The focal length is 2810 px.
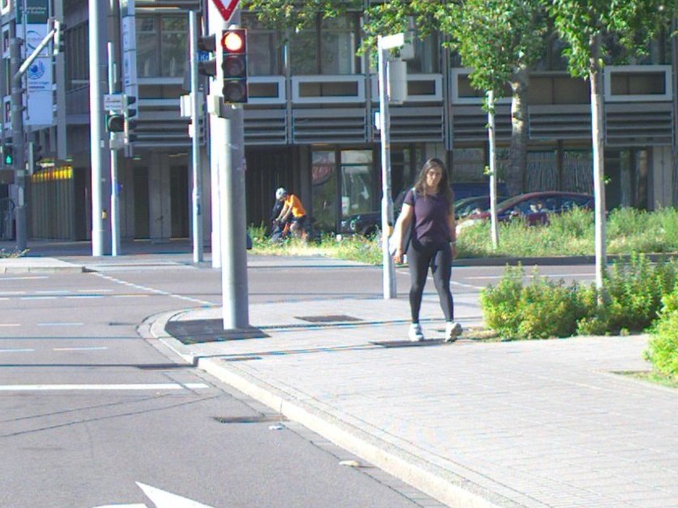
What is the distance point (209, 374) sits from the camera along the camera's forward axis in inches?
955

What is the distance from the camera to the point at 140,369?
25273mm

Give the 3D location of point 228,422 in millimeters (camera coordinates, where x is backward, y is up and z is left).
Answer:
(-19515, -1164, 766)

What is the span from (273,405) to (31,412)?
1908mm

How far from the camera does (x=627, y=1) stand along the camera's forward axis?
88.0 feet

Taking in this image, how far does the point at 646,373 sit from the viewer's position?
70.3 ft

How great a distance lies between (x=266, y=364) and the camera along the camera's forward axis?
940 inches

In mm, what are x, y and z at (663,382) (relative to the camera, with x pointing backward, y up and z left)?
(-20727, -945, -2396)

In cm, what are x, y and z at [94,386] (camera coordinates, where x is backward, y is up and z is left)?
(-2284, -107, 199)

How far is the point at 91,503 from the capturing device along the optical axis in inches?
561

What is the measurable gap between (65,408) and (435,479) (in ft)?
19.1

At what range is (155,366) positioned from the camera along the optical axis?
2539cm

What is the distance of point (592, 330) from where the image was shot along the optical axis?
25897mm

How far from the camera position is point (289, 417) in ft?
64.7
